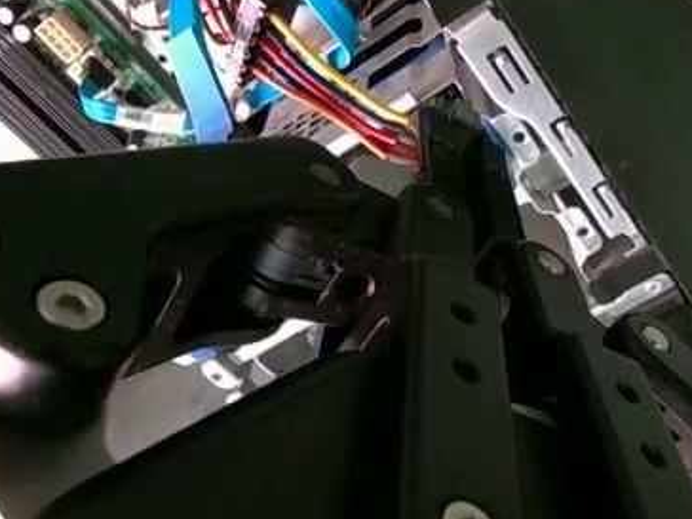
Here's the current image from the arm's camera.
depth of point (52, 291) - 7.3 cm
point (274, 462) vs point (662, 12) farther - point (662, 12)
further back: point (668, 440) or point (641, 141) - point (641, 141)
depth order point (329, 365) vs point (544, 265) - farther - point (544, 265)
point-to-point distance point (544, 265)–point (641, 141) - 6.9 cm
